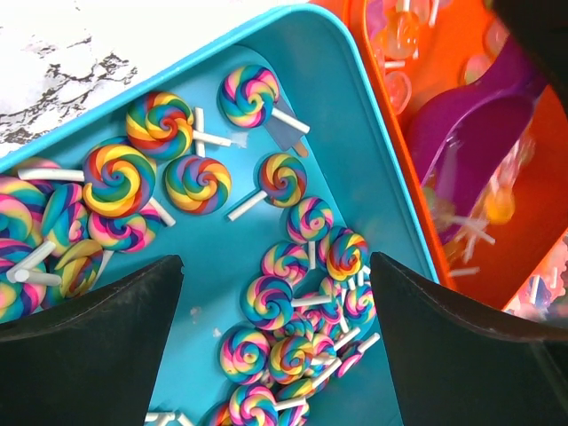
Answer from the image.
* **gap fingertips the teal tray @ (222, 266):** 3 cm
